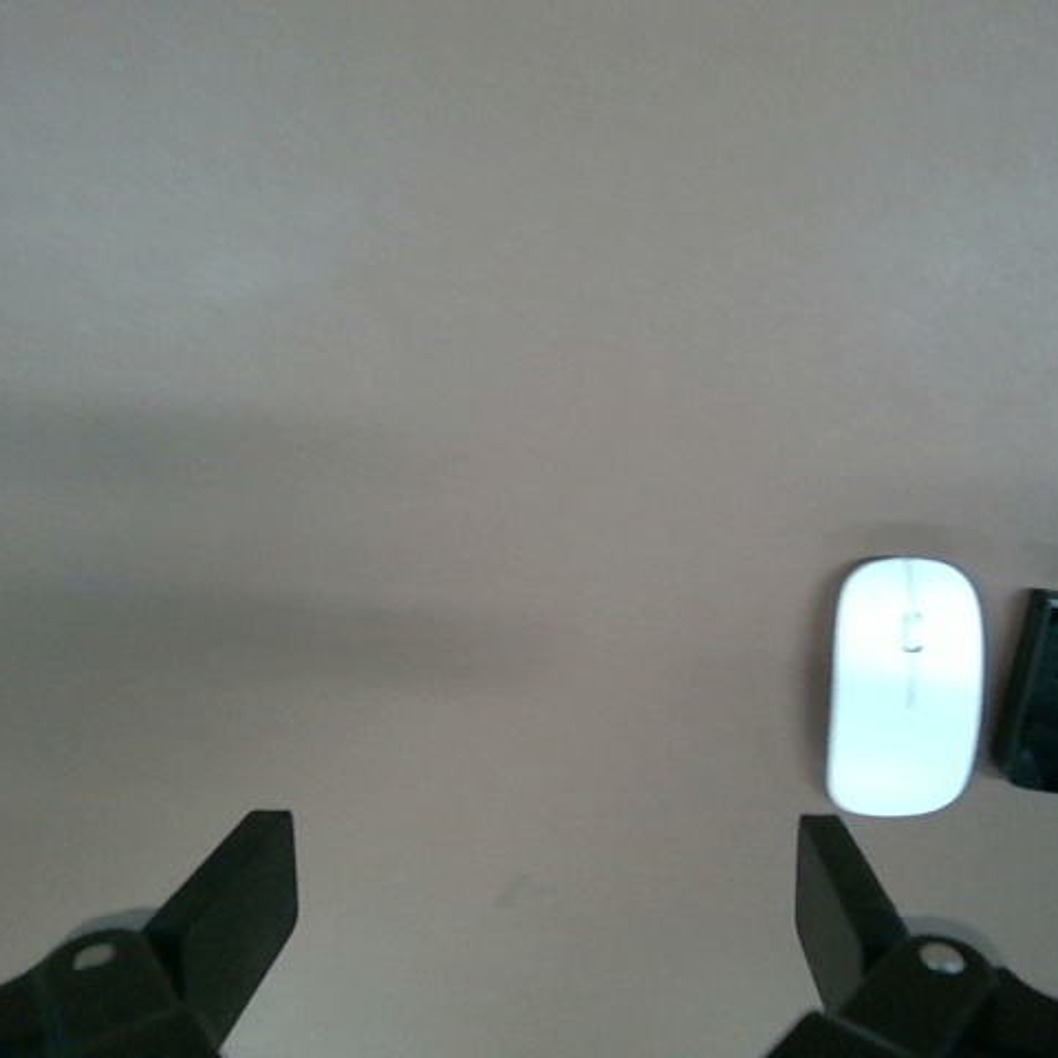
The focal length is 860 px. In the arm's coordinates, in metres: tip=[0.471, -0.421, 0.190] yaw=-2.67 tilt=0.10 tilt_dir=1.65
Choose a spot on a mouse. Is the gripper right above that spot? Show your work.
Mouse: pixel (907, 684)
Going straight down, the gripper lands at: (593, 604)
Offset right in the image ≈ 0.123 m
Offset up in the image ≈ -0.027 m
Image right, in the arm's axes = (cos(yaw), sin(yaw)) = (cos(-2.67), sin(-2.67)) = (-0.891, -0.454)
Image up, in the arm's axes = (-sin(yaw), cos(yaw)) = (0.454, -0.891)
Move = offset right · image right + offset up · image up = 0.123 · (-0.891, -0.454) + (-0.027) · (0.454, -0.891) = (-0.122, -0.032) m
Goal = tip + move = (0.471, -0.421) + (-0.122, -0.032) = (0.349, -0.453) m
Length of the move = √((-0.122)² + (-0.032)²) = 0.126 m
Lined up (within 0.02 m)? 0.126 ≥ 0.02, so no
